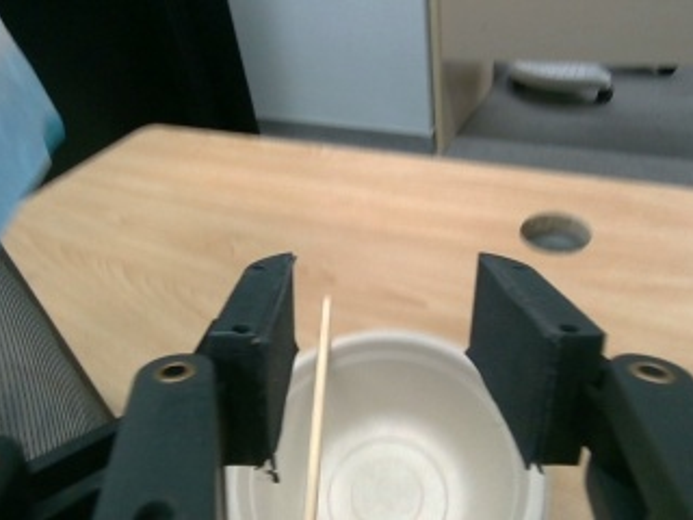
Q: Find the bowl and give the pixel.
A: (x=408, y=456)
Q: I want to know how far pixel (x=85, y=256) is from the camera. I need it in metres. No need to be exact.
A: 0.44 meters
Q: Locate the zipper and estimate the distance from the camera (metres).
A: Not found
Q: depth from camera for pixel (x=193, y=48)
I need it in metres. No need to be exact.
A: 1.53 meters
